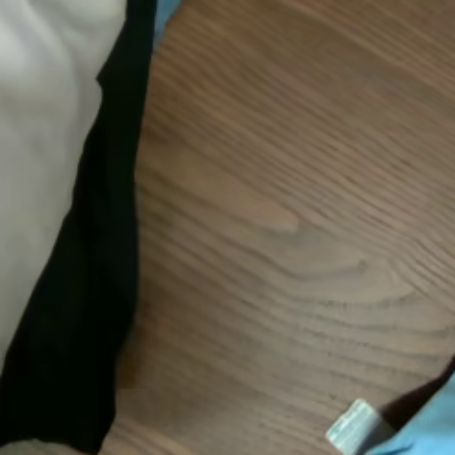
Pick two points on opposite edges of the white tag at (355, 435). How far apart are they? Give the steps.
True size ≈ 2.6 cm
Edge pixels: (341, 450), (378, 413)
Size in the image = √((378 - 341)² + (450 - 413)²) = 52 px
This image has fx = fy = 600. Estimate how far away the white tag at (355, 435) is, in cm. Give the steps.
Depth = focal length × true size / size in the image = 600 × 2.6 / 52 = 30.0 cm
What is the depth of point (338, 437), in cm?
29.3
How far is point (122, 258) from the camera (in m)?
0.235
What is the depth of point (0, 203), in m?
0.170
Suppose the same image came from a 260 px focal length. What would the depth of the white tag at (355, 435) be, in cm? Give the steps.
Depth = focal length × true size / size in the image = 260 × 2.6 / 52 = 13.0 cm
